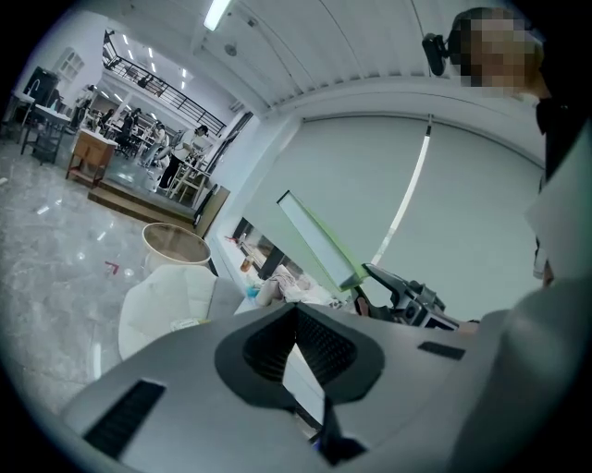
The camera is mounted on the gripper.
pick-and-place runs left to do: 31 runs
What's the length of the vector from the spot at (245, 109) to the spot at pixel (319, 243)? -> 8.25 metres
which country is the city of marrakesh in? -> morocco
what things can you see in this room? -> there's a white chair, a round table, a wooden cabinet, big window blinds, a green-edged panel, ceiling lights and some desks at the back.
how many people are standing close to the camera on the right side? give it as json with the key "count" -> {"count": 1}
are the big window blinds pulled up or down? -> the blinds are pulled down.
Estimate the distance between the camera and the spot at (169, 275). -> 0.67 metres
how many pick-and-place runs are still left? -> there are 31 runs left to do.
